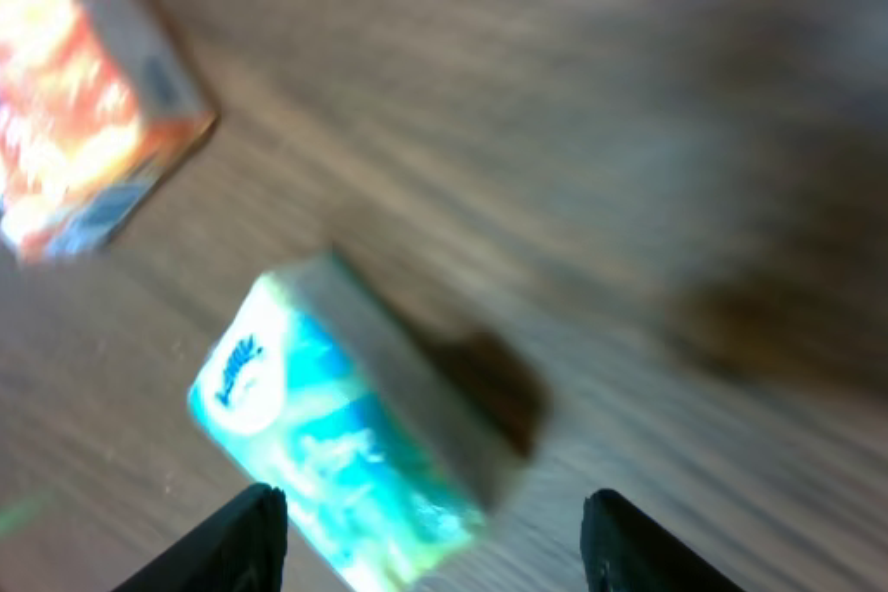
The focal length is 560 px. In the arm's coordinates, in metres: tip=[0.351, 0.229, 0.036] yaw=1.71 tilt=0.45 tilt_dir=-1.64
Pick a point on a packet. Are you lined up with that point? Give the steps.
Packet: pixel (75, 111)
Going straight down, the gripper lands at: (518, 401)
Gap right in the picture ≈ -0.104 m
Gap up in the picture ≈ 0.064 m
Picture right, in the arm's axes = (cos(yaw), sin(yaw)) = (cos(1.71), sin(1.71)) = (-0.139, 0.990)
Picture up, in the arm's axes = (-sin(yaw), cos(yaw)) = (-0.990, -0.139)
Move = gap right × picture right + gap up × picture up = -0.104 × (-0.139, 0.990) + 0.064 × (-0.990, -0.139) = (-0.049, -0.112) m
New position = tip + move = (0.351, 0.229) + (-0.049, -0.112) = (0.302, 0.117) m
Length of the move = √((-0.049)² + (-0.112)²) = 0.122 m
Lined up (within 0.02 m)? 0.122 ≥ 0.02, so no
